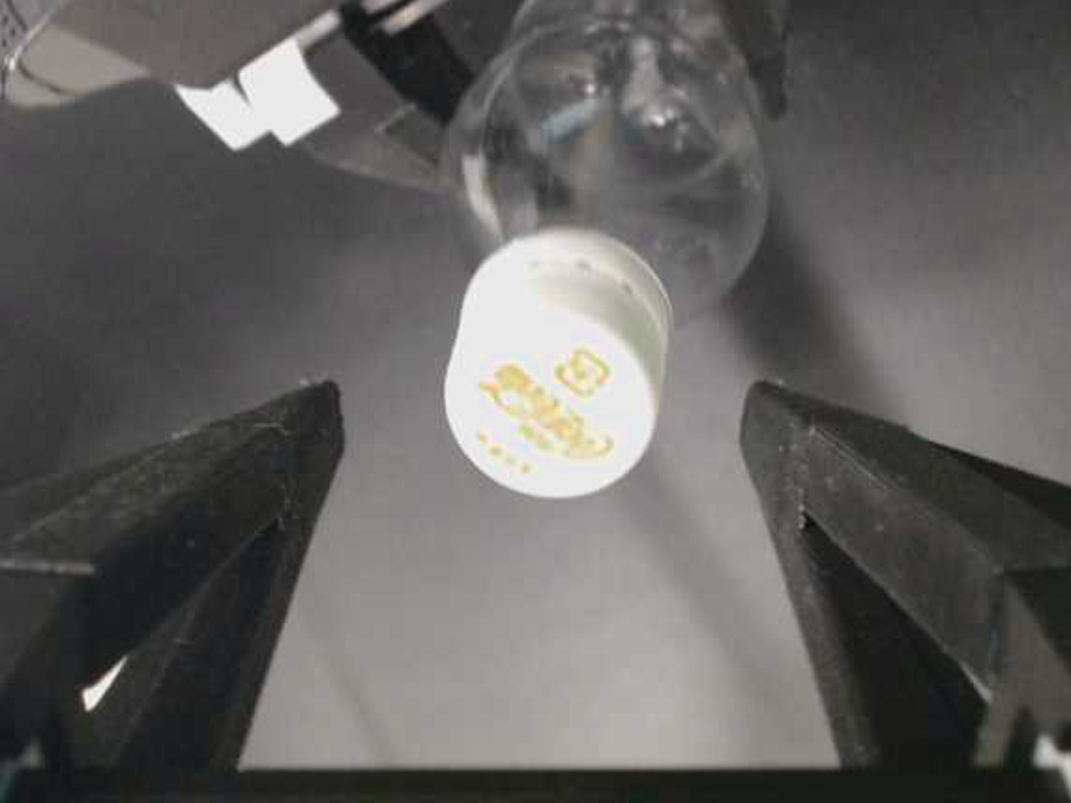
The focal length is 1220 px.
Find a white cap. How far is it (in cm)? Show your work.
Location: (553, 382)
Opposite edges: (535, 495), (579, 229)
Apparent span = √((579 − 535)² + (495 − 229)²) = 270 px
Actual span ≈ 4.2 cm
Distance from the camera = focal length × actual span / apparent span = 1220 × 4.2 / 270 = 19.0 cm
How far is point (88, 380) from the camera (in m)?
0.443
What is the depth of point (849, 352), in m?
0.391
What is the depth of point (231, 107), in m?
0.273
